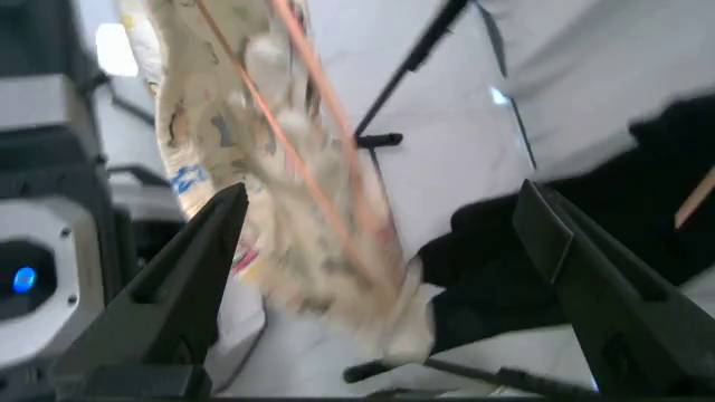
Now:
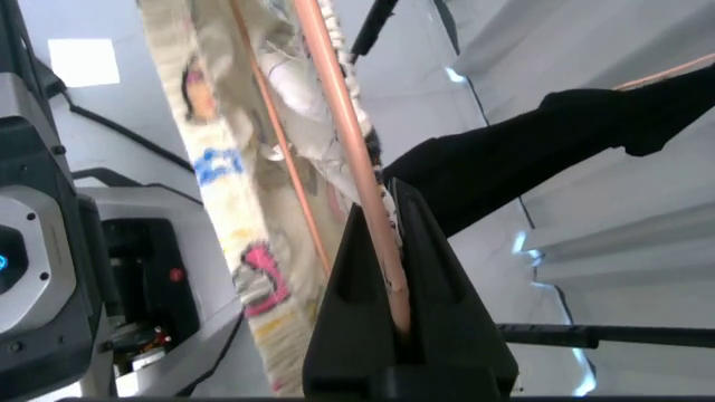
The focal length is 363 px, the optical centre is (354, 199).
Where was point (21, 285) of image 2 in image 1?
[49, 307]
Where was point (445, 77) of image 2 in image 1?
[488, 97]
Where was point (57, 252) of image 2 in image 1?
[88, 273]
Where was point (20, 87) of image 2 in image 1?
[69, 90]
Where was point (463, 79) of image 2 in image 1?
[506, 101]
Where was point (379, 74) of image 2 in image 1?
[421, 89]
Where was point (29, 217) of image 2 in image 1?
[64, 231]
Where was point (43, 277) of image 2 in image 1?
[71, 300]
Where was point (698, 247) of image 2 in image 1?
out of view
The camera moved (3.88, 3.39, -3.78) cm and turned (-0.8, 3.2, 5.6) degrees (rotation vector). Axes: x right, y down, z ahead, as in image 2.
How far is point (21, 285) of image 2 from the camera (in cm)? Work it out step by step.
Match in image 1: (49, 307)
Lens distortion: small
With the camera's turn undone = (49, 307) rotated by (0.8, -3.2, -5.6) degrees = (27, 338)
Parallax in y = 338 - 285 = 53 px
Pixels from centre = 338 - 199 = 139 px
Depth = (focal length * move down - pixels from centre * move ahead) / parallax = (363 * 3.39 - 139 * (-3.78)) / 53 = (1230.57 - (-525.42)) / 53 = 1755.99 / 53 = 33.1 cm
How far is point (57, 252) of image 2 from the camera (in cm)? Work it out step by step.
Match in image 1: (88, 273)
Lens distortion: small
With the camera's turn undone = (88, 273) rotated by (0.8, -3.2, -5.6) degrees = (65, 298)
Parallax in y = 298 - 252 = 46 px
Pixels from centre = 298 - 199 = 99 px
Depth = (focal length * move down - pixels from centre * move ahead) / parallax = (363 * 3.39 - 99 * (-3.78)) / 46 = (1230.57 - (-374.22)) / 46 = 1604.79 / 46 = 34.9 cm
